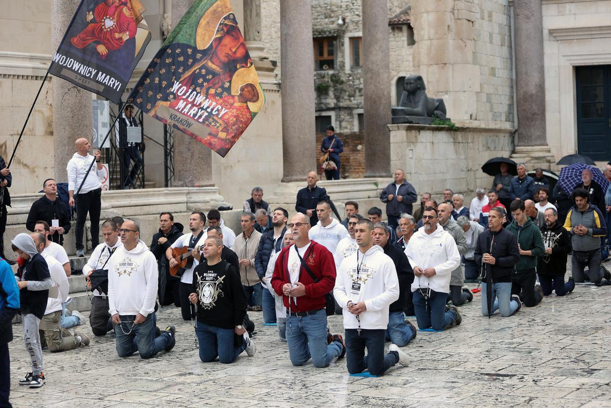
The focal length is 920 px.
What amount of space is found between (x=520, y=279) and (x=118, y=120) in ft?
29.1

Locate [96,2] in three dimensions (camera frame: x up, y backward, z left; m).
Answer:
(2.80, -12.71, 2.90)

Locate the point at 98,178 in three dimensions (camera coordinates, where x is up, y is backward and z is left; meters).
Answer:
(0.38, -13.66, 3.08)

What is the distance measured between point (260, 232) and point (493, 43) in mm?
15589

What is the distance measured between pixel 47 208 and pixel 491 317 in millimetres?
6266

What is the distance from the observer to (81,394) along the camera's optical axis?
8533 mm

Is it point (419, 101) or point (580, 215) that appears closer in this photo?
point (580, 215)

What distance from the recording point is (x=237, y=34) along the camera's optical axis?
13526mm

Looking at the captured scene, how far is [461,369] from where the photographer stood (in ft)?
30.2

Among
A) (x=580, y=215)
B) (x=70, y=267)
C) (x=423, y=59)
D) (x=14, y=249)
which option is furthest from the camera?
(x=423, y=59)

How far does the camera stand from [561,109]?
91.1ft

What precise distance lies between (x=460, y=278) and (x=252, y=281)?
303 cm

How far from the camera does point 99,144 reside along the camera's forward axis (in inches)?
693

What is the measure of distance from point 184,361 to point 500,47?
19.9m

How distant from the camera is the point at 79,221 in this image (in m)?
13.5

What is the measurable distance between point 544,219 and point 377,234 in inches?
240

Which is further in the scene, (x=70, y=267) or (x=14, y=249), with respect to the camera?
(x=70, y=267)

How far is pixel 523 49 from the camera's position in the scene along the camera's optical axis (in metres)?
27.2

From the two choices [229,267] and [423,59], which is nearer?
[229,267]

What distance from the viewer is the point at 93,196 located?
13625 millimetres

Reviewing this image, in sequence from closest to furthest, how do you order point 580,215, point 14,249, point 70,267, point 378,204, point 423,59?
point 14,249 < point 70,267 < point 580,215 < point 378,204 < point 423,59

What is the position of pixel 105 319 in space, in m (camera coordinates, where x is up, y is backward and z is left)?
(-1.45, -11.59, 2.53)

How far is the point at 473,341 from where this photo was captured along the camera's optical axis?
10.8 meters
